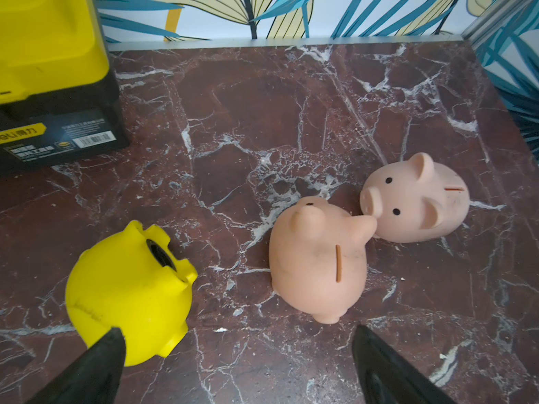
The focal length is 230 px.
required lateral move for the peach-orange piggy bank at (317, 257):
right
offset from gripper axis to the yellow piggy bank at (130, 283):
left by 8.8 cm / down by 5.1 cm
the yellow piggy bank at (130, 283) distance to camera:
18.8 cm
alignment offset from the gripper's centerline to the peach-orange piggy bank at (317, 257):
right by 7.6 cm / down by 5.2 cm
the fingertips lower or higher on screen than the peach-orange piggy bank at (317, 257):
lower
